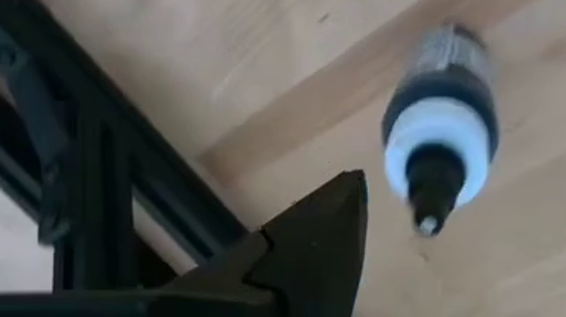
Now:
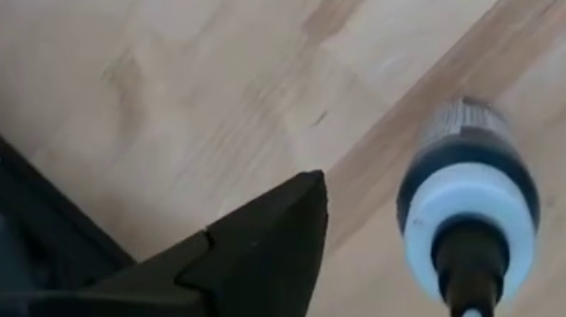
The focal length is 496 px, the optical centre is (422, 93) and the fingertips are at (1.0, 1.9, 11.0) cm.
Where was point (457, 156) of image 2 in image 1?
[440, 90]
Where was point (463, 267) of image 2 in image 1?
[428, 183]
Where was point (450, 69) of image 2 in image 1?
out of view
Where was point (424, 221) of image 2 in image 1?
[404, 142]
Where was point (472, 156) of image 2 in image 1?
[452, 92]
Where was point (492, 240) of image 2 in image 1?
[453, 166]
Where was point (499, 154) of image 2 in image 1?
[475, 93]
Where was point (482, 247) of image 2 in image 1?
[446, 171]
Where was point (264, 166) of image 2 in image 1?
[267, 52]
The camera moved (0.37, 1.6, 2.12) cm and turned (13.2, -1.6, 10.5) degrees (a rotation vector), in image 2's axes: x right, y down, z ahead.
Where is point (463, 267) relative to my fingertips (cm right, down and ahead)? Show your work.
In image 1: (428, 183)
Lens distortion: small
With the camera's turn undone = (428, 183) rotated by (-13.2, 1.6, -10.5) degrees = (471, 304)
Shift in y = 304 - 267 = 37 px
Pixels from centre = 304 - 93 = 211 px
Depth = (focal length * move down - pixels from centre * move ahead) / shift = (496 * 1.6 - 211 * 2.12) / 37 = (793.6 - 447.32) / 37 = 346.28 / 37 = 9.4 cm
Right of the camera = (x - centre x) * depth / focal length = (463 - 422) * 9.4 / 496 = 0.8 cm
Down from the camera = (y - centre y) * depth / focal length = (267 - 93) * 9.4 / 496 = 3.3 cm
Offset = (right, down, depth) - fingertips = (0.8, 3.3, 9.4) - (1.0, 1.9, 11.0) = (-0.2, 1.4, -1.6) cm
Would closing now pinch that exact spot? yes
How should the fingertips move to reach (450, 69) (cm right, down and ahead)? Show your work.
In image 1: out of view, so can't triangulate
Depth ≈ 21.0 cm
Right of the camera = (x - centre x) * depth / focal length = (450 - 422) * 21.0 / 496 = 1.2 cm
Down from the camera = (y - centre y) * depth / focal length = (69 - 93) * 21.0 / 496 = -1.0 cm
Offset = (right, down, depth) - fingertips = (1.2, -1.0, 21.0) - (1.0, 1.9, 11.0) = (0.2, -2.9, 10.0) cm
Would closing now pinch that exact spot? no
